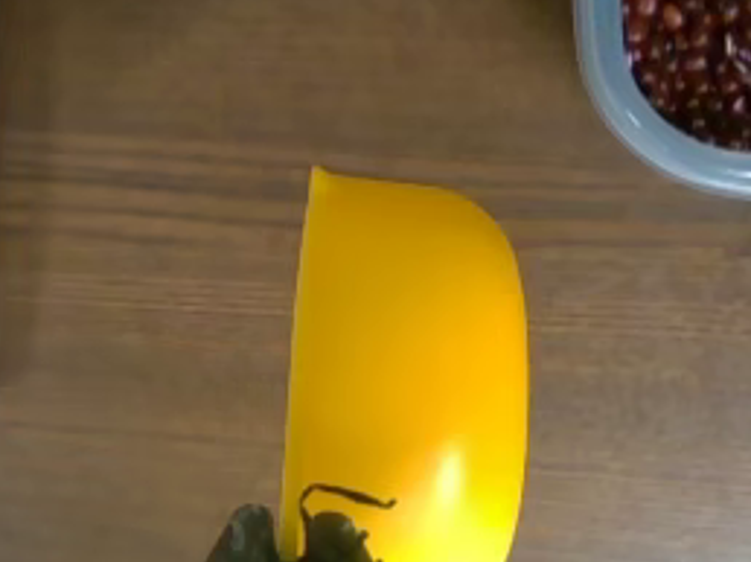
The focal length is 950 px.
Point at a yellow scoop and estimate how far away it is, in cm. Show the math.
Position in the image: (408, 362)
Edge pixels: (292, 390), (524, 407)
Span in pixels = √((524 - 292)² + (407 - 390)²) = 233 px
Actual span ≈ 2.8 cm
Depth = focal length × actual span / span in pixels = 950 × 2.8 / 233 = 11.4 cm
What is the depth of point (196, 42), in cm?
33.4
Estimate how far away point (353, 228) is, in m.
0.12
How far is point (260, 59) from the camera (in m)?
0.33
